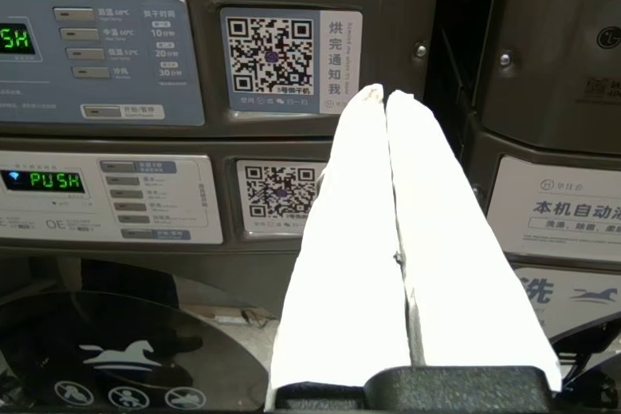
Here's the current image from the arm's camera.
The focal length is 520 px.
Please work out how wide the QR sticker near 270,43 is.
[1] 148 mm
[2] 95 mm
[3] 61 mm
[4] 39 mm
[3]
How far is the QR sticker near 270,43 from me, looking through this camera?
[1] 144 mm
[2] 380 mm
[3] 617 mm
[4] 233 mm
[2]
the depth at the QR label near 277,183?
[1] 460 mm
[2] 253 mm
[1]
